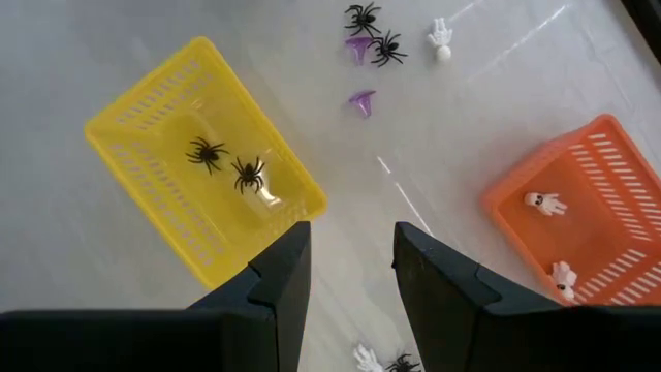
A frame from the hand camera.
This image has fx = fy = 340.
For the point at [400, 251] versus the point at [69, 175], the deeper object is the point at [69, 175].
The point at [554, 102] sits 11.8 inches from the camera.
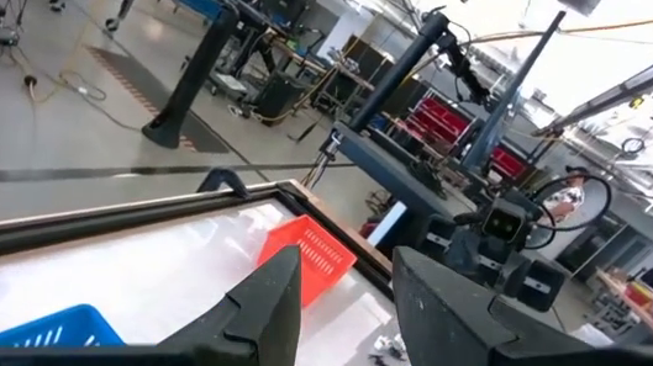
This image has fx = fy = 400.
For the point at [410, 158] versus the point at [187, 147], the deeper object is the point at [187, 147].
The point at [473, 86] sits 51.9 inches from the camera.
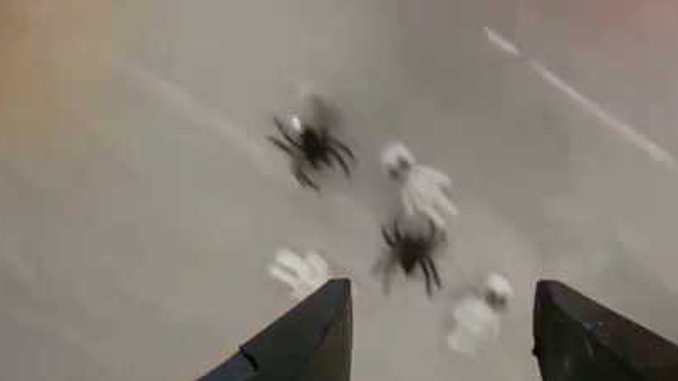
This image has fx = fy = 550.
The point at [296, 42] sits 8.2 inches from the camera.
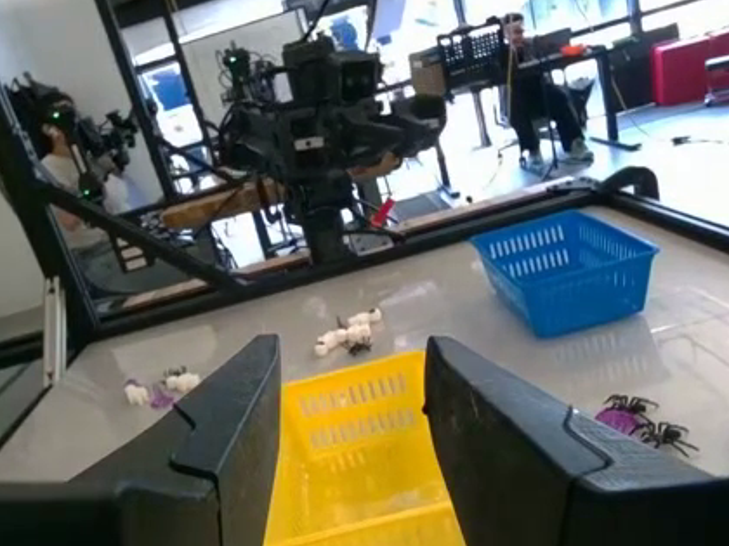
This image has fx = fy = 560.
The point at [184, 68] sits 98.1 inches from the camera.
